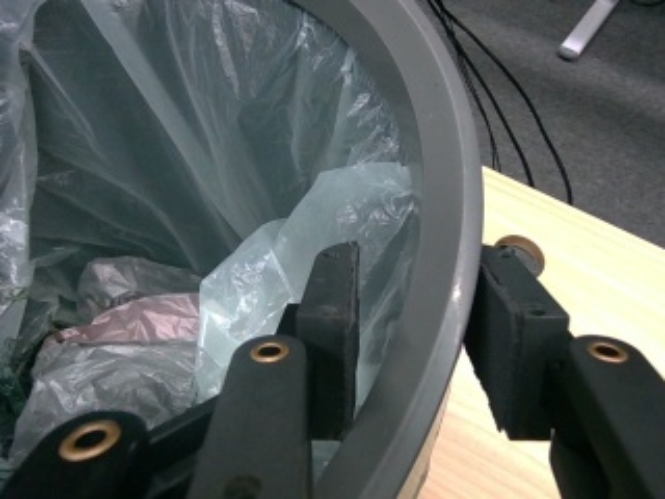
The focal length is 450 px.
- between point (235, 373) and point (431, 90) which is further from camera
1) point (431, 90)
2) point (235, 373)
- 1)
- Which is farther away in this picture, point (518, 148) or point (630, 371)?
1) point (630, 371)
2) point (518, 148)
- 2)
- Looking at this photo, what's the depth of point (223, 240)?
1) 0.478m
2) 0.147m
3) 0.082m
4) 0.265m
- 4)
